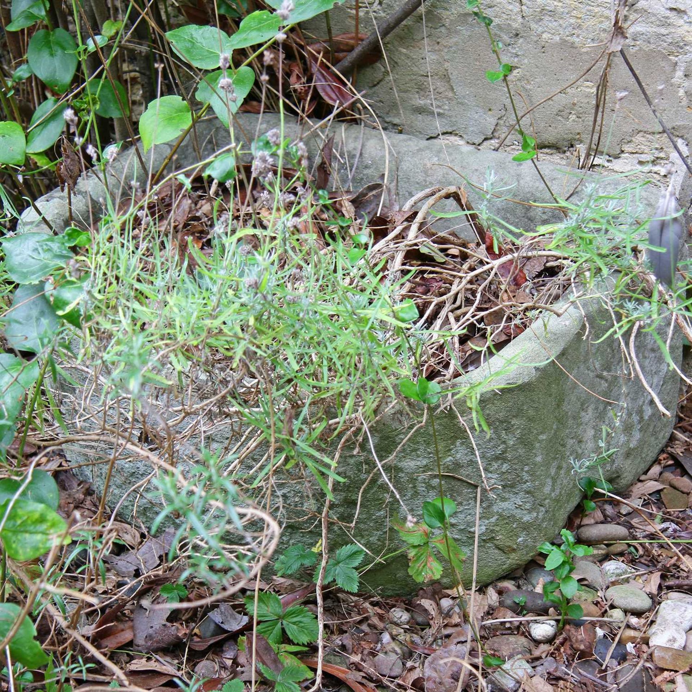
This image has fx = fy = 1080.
Input: Let's figure out how wide the weathered stone planter @ (513, 457) is. I need it in centimeters. Format: JSON
Output: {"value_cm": 54.5}
Input: Find the depth of the grey stone pebble @ (601, 533). I need it in centimeters. Format: JSON
Output: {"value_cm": 107.9}
Input: What's the camera's distance to the ivy leaf @ (200, 45)? I need it in centimeters. Format: JSON
Output: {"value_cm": 100.9}
